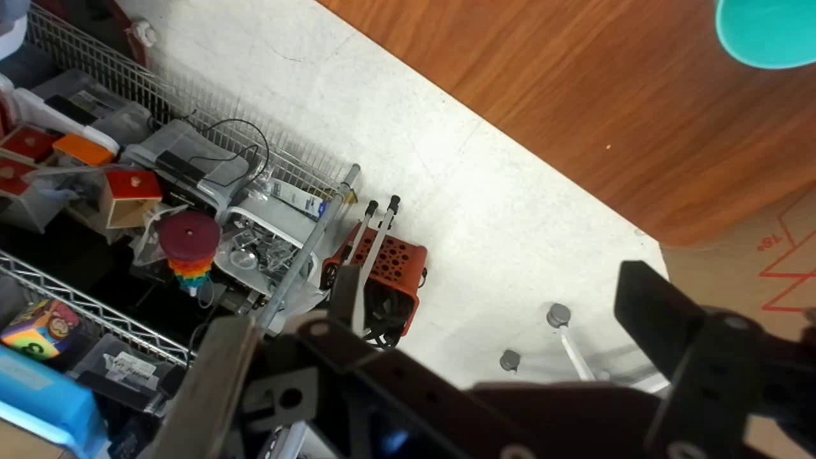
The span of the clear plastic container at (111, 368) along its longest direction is 150 millimetres.
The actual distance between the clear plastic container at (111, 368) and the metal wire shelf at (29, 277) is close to 224 millimetres.
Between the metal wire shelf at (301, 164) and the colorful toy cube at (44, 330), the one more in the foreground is the colorful toy cube.
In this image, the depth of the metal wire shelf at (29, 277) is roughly 856 millimetres.
